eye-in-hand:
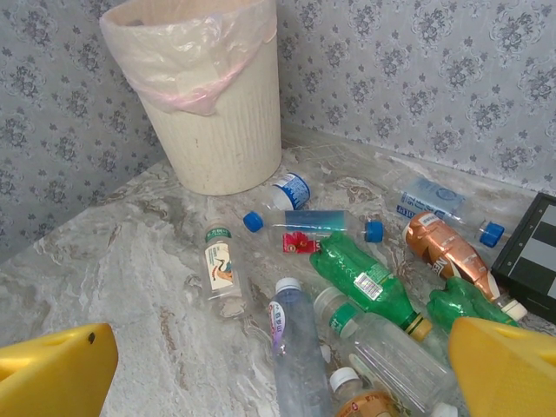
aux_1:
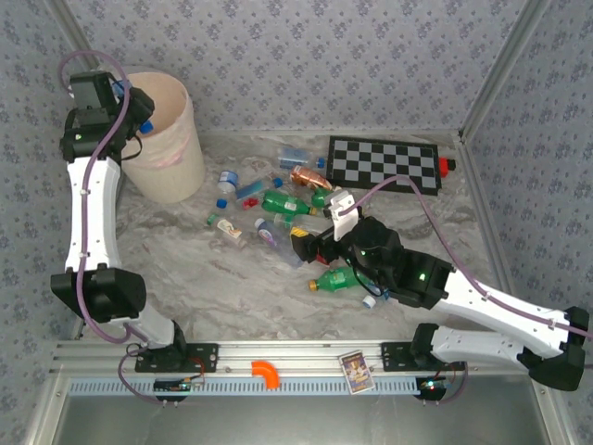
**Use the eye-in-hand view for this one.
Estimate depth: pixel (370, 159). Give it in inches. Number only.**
26.4

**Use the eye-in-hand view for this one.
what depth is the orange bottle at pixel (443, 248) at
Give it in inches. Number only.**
16.7

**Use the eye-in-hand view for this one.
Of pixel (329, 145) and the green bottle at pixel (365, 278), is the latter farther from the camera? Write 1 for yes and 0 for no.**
0

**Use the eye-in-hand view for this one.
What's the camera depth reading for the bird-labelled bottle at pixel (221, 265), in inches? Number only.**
17.1

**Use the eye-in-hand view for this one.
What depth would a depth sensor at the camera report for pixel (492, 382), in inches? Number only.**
3.0

